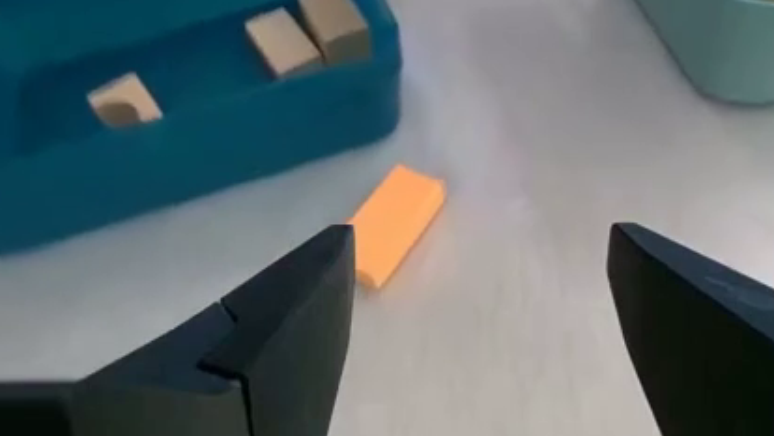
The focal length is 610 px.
gripper lateral delta to the orange block near (x=391, y=221) = left by 0.035 metres
the pale tan block near (x=126, y=107) lateral offset from the jaws = left by 0.189 metres
estimated depth of the orange block near (x=391, y=221) = 0.293 metres
remaining gripper advance to the pale tan block near (x=126, y=107) = 0.233 metres
